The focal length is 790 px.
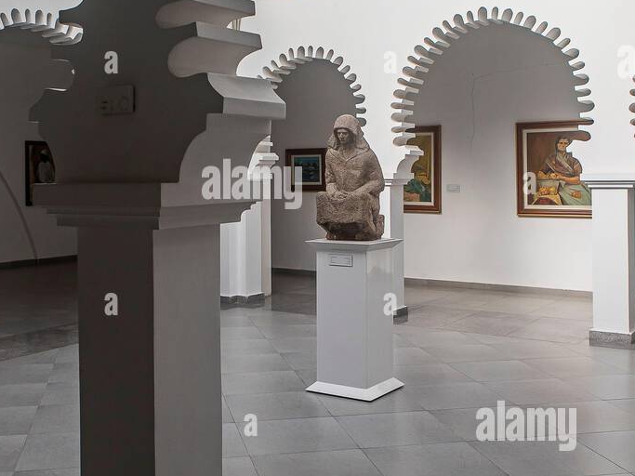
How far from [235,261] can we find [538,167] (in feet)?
16.8

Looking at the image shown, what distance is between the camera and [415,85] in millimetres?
10644

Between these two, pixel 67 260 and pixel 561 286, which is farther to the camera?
pixel 67 260

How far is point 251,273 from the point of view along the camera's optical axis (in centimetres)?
1205

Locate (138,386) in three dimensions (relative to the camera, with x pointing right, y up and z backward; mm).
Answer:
(-585, -485, -2535)

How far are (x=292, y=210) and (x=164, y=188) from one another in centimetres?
1311

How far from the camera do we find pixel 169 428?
2.56m

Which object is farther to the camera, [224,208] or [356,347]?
[356,347]

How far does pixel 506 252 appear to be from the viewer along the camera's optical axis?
13345 millimetres

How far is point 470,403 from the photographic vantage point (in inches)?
268

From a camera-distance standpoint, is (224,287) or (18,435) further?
(224,287)

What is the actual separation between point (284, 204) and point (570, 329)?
692cm

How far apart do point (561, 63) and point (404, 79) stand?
3.39m

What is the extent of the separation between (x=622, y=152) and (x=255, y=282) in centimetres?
550

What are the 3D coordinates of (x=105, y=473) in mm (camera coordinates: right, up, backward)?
(-718, -797, -2616)

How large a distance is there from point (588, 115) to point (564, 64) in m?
3.41

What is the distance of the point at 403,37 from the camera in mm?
10458

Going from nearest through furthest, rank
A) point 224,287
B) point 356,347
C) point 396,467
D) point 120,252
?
point 120,252
point 396,467
point 356,347
point 224,287

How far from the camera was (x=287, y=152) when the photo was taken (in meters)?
15.4

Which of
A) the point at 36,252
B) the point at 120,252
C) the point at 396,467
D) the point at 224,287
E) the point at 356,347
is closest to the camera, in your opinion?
the point at 120,252

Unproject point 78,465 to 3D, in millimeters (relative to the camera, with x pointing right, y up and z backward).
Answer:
(-1676, -1593, -5403)

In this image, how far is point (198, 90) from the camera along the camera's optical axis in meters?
2.35

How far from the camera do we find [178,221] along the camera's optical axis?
98.7 inches
